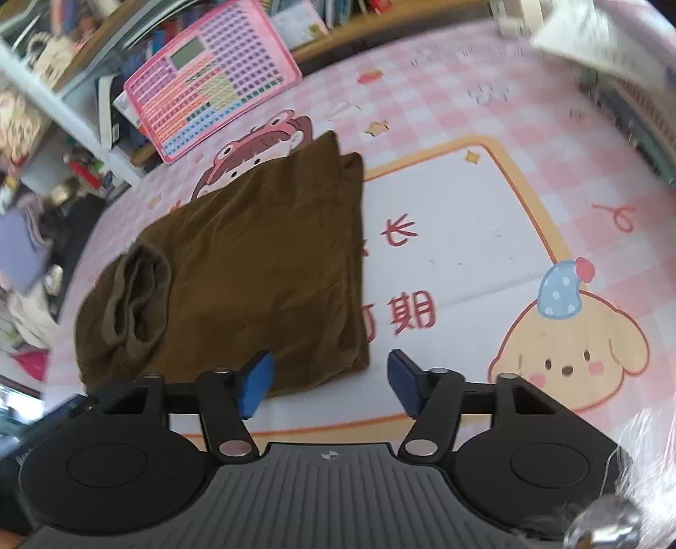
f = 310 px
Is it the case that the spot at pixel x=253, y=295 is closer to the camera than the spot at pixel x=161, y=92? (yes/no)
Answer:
Yes.
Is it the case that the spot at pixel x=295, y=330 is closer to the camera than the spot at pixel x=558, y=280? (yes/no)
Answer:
No.
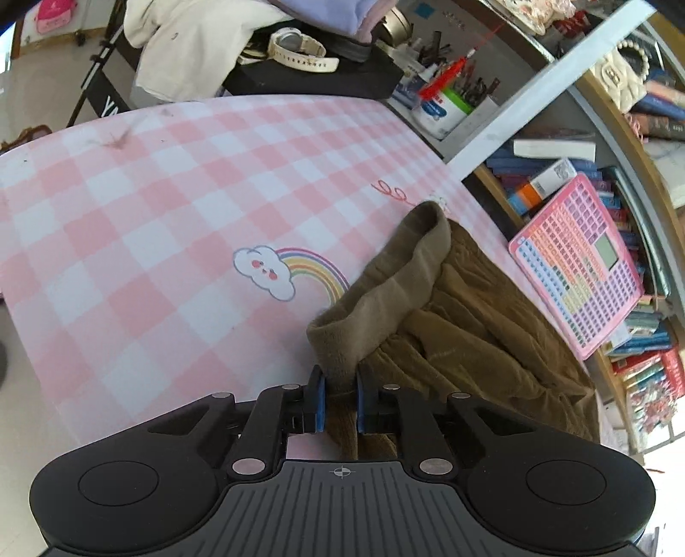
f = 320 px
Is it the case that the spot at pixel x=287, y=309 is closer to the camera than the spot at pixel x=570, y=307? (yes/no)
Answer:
Yes.
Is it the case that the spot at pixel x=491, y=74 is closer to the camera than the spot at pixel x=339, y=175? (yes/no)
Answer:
No.
